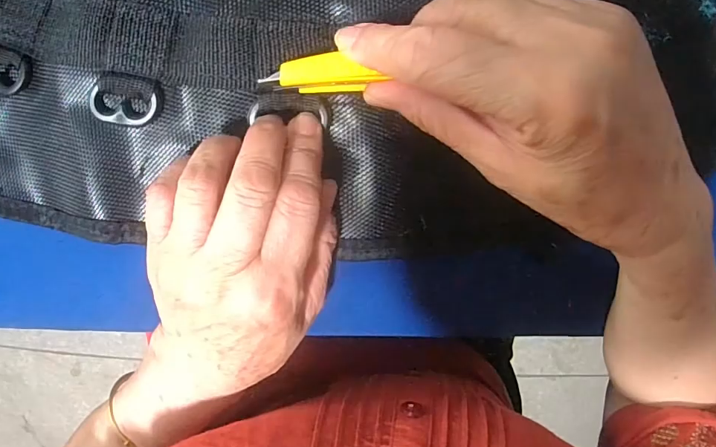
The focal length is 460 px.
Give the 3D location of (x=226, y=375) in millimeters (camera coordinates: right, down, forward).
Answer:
(-68, 76, 216)

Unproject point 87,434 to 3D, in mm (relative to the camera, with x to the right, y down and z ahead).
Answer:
(-197, 143, 259)

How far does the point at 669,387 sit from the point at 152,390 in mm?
320

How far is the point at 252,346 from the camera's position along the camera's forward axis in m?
0.20

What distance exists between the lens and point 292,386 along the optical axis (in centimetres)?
31.6

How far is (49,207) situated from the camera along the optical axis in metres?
0.22

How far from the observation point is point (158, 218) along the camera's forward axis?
193 millimetres

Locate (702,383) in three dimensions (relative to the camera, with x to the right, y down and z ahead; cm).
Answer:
(22.1, 8.8, 21.4)

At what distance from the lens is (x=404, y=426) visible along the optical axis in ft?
0.75

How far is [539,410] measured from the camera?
1228mm

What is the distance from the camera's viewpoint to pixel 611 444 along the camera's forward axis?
26.0 centimetres

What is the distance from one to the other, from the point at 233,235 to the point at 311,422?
0.358 ft

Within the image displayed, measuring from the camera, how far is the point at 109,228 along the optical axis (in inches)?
8.86

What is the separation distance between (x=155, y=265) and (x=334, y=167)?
0.329 feet

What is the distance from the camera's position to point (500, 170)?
165 mm
